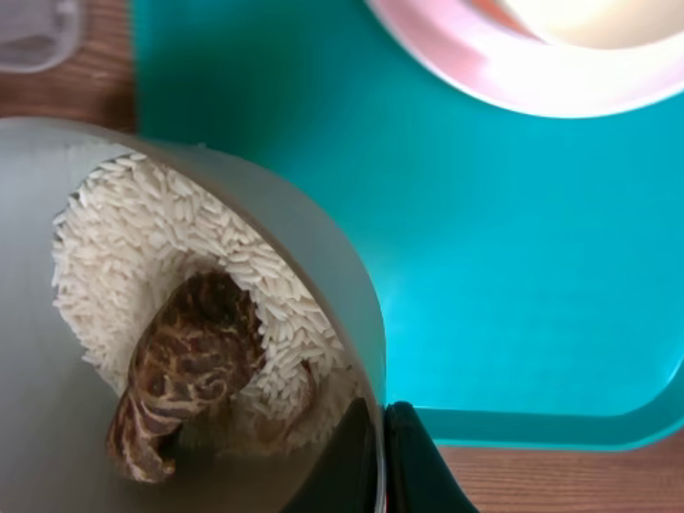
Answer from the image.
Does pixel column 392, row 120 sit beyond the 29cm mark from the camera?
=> No.
